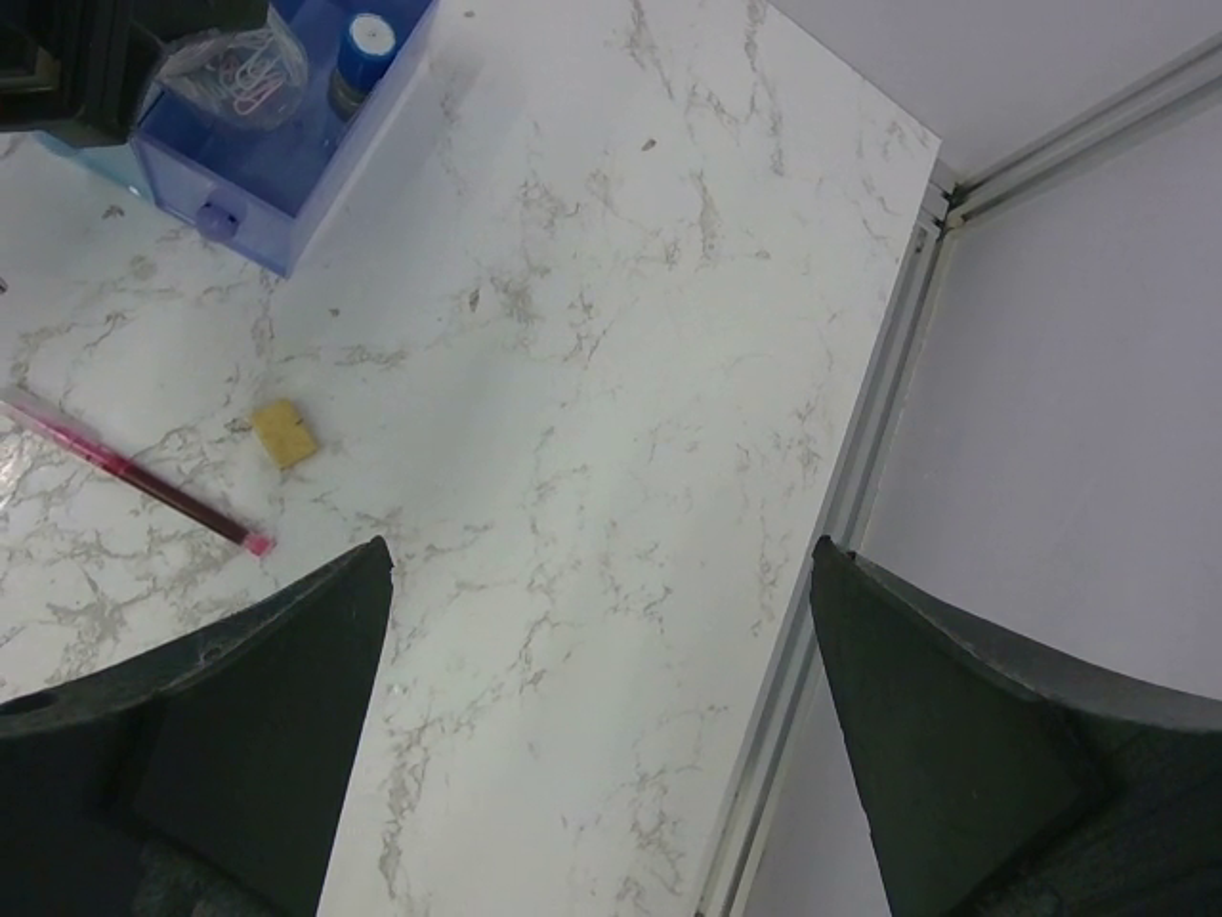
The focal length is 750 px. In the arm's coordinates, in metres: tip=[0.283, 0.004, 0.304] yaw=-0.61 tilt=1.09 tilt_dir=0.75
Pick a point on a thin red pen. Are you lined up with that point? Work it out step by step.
Thin red pen: at (35, 415)
Where the gripper would land, going straight down: (405, 589)
Error right in the picture ≈ -0.179 m
Error up in the picture ≈ 0.080 m
Picture right, in the arm's axes = (cos(yaw), sin(yaw)) = (cos(-0.61), sin(-0.61)) = (0.820, -0.573)
Picture up, in the arm's axes = (-sin(yaw), cos(yaw)) = (0.573, 0.820)
Move = error right × picture right + error up × picture up = -0.179 × (0.820, -0.573) + 0.080 × (0.573, 0.820) = (-0.101, 0.168) m
New position = tip + move = (0.283, 0.004) + (-0.101, 0.168) = (0.182, 0.172) m
Length of the move = √((-0.101)² + 0.168²) = 0.196 m
Lined up (within 0.02 m)? 0.196 ≥ 0.02, so no
